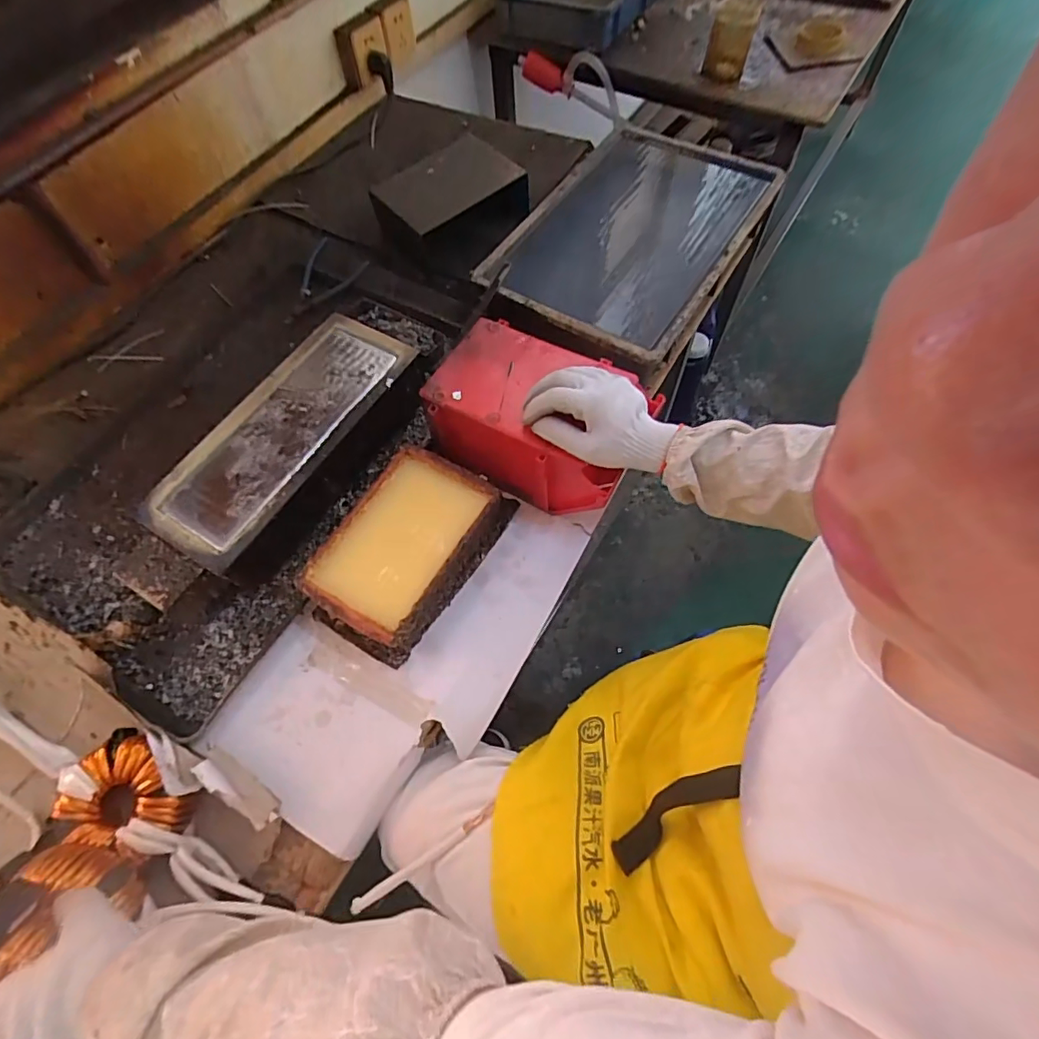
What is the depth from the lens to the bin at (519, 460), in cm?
61.1
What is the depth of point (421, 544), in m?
0.554
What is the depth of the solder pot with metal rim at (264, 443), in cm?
65.1
